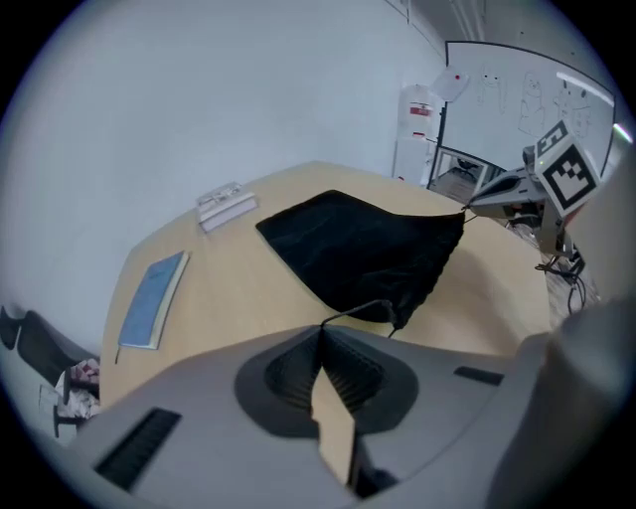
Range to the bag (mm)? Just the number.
228
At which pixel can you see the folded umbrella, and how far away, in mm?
not visible
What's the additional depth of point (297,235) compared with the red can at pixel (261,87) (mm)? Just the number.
not found
